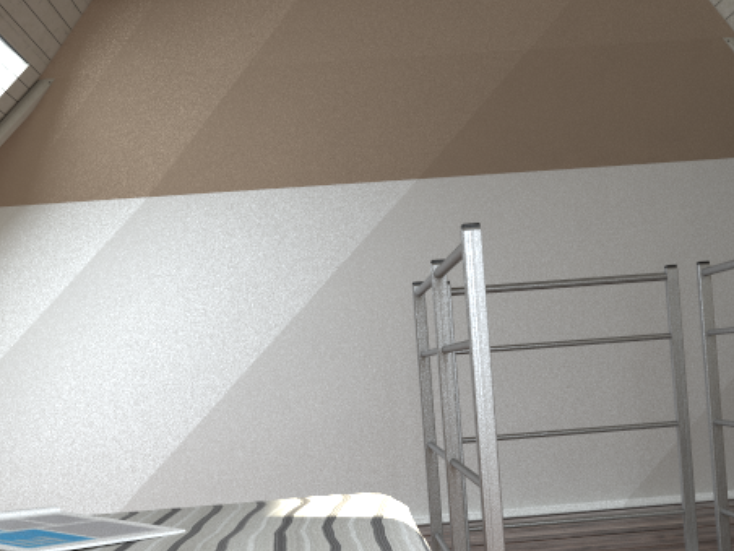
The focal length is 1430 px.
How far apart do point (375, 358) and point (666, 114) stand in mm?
1415

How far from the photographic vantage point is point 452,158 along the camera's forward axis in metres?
5.36

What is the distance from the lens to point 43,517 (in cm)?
129

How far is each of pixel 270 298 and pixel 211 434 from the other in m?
0.55

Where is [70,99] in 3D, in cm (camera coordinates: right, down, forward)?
(-104, -61, 515)

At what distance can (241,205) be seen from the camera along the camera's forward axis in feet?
17.7

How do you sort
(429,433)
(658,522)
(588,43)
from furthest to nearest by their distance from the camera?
(588,43) → (658,522) → (429,433)

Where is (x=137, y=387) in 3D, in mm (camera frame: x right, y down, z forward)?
(-850, 419, 5326)

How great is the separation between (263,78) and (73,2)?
28.0 inches

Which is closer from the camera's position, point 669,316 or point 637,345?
point 669,316

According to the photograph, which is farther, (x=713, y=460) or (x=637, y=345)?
(x=637, y=345)

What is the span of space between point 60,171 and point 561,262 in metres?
1.88

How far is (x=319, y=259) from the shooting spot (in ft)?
17.6

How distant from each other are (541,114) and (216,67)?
119 cm

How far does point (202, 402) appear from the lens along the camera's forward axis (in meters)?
5.33

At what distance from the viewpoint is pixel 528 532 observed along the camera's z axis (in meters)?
4.80

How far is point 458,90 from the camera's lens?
205 inches

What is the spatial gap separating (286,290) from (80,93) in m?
1.02

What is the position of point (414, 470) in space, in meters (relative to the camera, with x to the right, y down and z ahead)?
(0.18, 0.73, 5.33)

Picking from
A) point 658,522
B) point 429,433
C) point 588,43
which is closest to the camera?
point 429,433

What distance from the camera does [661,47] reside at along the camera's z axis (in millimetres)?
5172

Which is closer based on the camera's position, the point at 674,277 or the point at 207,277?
the point at 674,277

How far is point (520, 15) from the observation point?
507 centimetres
